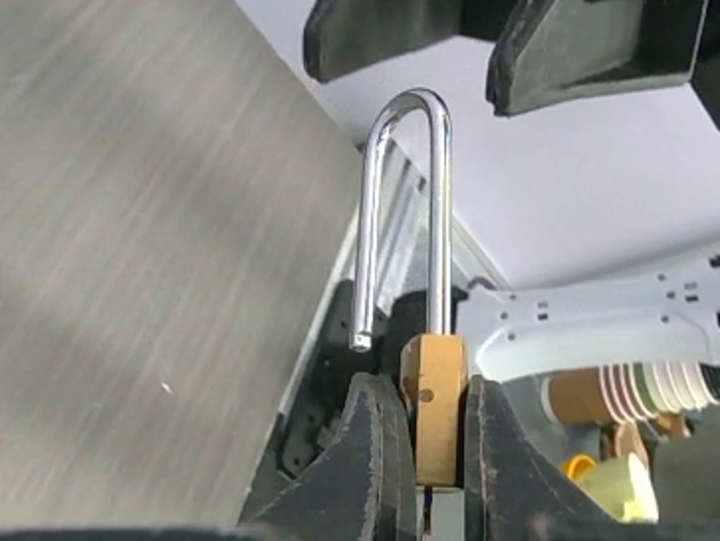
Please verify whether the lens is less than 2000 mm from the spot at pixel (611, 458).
yes
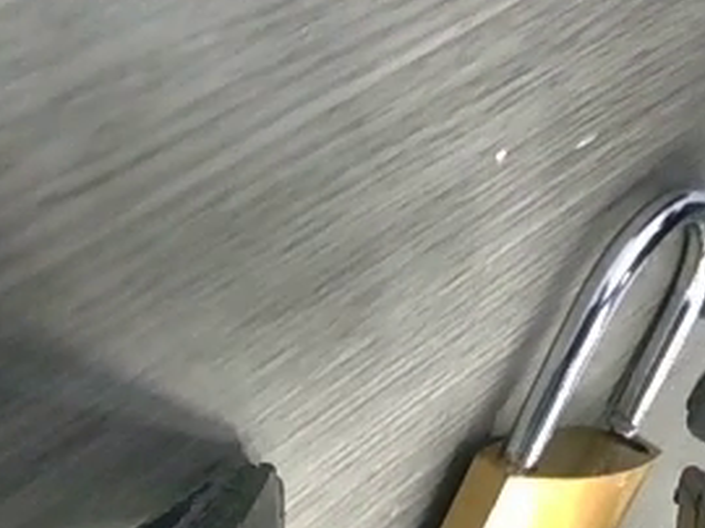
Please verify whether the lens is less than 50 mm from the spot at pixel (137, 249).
no
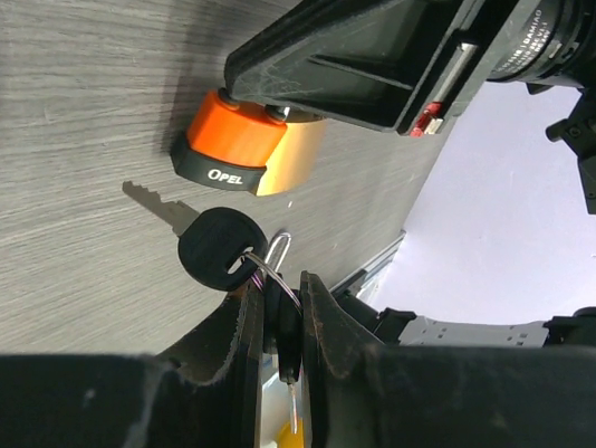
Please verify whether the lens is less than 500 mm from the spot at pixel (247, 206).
yes
